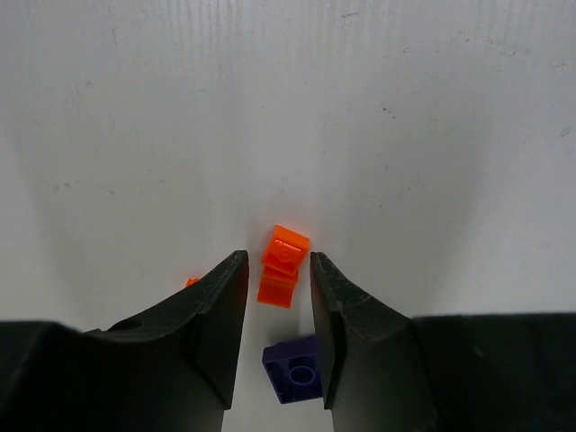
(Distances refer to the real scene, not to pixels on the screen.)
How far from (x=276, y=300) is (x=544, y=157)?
0.125m

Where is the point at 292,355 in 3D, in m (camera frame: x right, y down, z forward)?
(0.001, 0.065, 0.168)

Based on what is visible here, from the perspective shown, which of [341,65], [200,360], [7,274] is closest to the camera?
[200,360]

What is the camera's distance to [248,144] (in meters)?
0.139

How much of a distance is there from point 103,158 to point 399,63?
0.397 ft

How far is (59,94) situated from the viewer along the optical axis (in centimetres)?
13.3

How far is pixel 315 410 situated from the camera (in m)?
0.202

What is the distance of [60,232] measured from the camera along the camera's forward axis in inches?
6.23

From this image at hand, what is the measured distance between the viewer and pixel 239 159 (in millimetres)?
141

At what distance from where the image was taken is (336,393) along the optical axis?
0.232 ft

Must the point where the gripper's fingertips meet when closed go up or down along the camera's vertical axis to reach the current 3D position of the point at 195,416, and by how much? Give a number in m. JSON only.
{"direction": "down", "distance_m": 0.027}

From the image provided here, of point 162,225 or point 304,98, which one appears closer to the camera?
point 304,98

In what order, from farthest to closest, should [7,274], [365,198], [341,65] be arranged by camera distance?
[7,274], [365,198], [341,65]

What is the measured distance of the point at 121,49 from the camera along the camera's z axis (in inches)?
4.95

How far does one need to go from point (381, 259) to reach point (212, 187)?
80 mm

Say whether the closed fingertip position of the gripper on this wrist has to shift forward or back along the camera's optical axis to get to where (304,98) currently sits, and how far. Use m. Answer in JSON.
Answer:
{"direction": "back", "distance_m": 0.019}

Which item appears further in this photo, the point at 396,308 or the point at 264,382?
the point at 264,382

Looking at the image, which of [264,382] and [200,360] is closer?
[200,360]

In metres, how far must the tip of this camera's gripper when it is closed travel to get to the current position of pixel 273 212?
0.020

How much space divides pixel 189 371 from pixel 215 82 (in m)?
0.101

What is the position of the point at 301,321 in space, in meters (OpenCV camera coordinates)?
(0.006, 0.050, 0.175)

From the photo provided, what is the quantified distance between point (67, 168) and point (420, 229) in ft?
0.497

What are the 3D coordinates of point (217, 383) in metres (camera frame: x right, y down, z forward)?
(-0.020, 0.044, 0.094)

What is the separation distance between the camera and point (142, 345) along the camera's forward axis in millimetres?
49

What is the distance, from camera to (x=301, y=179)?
14.4 centimetres

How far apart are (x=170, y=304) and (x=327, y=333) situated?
40mm

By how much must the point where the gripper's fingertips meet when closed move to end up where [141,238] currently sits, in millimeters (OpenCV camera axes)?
(-61, -8, 9)
